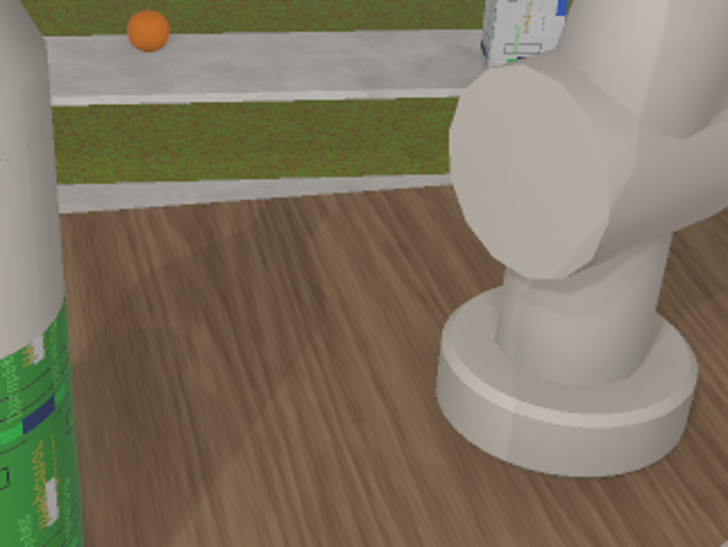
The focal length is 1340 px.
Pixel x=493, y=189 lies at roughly 55.6 cm from the camera.
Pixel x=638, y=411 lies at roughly 57.7 cm from the camera.
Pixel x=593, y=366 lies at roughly 58.4 cm from the camera.
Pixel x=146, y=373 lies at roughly 63.5 cm from the camera.
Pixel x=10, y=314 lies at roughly 37.0 cm from the camera.
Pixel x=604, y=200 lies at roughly 51.1 cm from the camera.
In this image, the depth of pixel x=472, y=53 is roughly 199.1 cm.
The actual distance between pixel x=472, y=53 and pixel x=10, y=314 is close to 167.4 cm.
